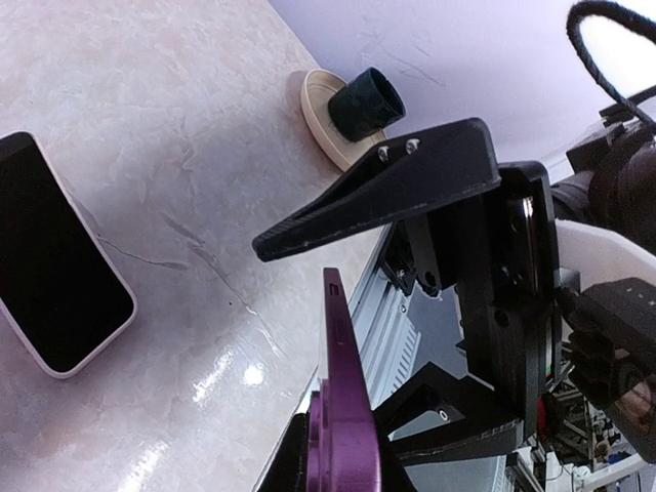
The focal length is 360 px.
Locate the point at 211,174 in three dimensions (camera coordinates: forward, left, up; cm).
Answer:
(30.5, 10.4, 6.3)

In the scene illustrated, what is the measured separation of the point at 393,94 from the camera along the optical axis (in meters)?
0.518

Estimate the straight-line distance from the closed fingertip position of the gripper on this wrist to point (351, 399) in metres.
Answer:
0.032

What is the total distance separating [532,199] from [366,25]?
0.597m

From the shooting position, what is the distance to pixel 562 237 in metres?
0.115

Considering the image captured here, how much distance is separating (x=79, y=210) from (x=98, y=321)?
0.078 metres

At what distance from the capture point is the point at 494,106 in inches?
22.57

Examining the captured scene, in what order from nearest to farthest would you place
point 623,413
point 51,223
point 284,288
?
point 623,413
point 51,223
point 284,288

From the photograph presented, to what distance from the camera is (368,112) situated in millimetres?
478

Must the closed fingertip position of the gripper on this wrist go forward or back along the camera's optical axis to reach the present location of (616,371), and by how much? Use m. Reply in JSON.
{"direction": "back", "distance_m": 0.023}

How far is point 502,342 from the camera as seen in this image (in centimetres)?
13.0

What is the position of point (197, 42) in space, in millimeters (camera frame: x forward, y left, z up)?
(350, 151, 233)

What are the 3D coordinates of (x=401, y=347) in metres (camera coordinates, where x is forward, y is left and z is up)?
(0.423, -0.088, -0.123)

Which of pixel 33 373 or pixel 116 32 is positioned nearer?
pixel 33 373

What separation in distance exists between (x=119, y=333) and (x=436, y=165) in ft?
0.630

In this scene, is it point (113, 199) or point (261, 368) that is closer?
point (113, 199)

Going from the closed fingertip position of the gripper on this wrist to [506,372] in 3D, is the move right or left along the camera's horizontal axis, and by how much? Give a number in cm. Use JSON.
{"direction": "right", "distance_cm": 7.1}

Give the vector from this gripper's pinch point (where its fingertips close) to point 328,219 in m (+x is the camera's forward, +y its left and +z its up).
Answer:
(0.019, 0.001, 0.059)

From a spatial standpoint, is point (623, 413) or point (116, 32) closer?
point (623, 413)

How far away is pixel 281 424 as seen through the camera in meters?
0.260

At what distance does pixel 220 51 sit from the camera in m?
0.378

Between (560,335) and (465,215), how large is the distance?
64 millimetres

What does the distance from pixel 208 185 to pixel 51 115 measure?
0.147 metres

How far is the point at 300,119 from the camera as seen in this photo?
0.453 m

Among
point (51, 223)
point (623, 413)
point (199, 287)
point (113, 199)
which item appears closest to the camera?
point (623, 413)

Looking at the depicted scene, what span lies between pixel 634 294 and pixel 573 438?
372.3cm

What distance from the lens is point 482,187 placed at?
0.106 m
